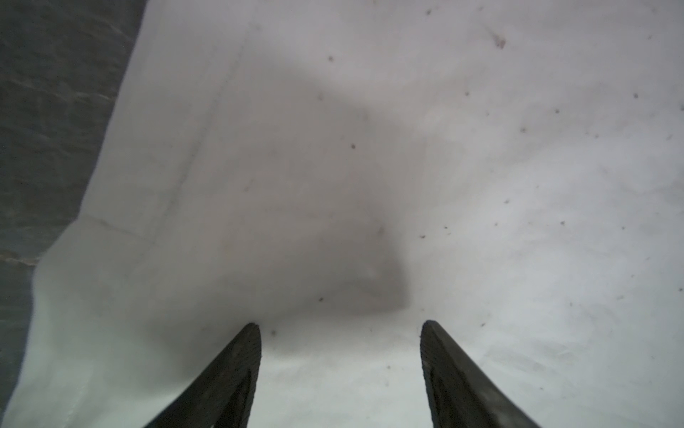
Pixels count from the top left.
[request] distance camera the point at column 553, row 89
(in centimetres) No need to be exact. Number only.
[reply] 10
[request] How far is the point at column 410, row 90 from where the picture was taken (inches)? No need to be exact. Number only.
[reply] 4
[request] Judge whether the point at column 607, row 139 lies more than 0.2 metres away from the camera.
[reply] No.
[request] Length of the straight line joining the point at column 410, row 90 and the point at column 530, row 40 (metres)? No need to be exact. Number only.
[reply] 0.05
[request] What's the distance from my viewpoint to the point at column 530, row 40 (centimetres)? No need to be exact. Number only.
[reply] 9
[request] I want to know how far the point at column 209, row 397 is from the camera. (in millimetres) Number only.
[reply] 61
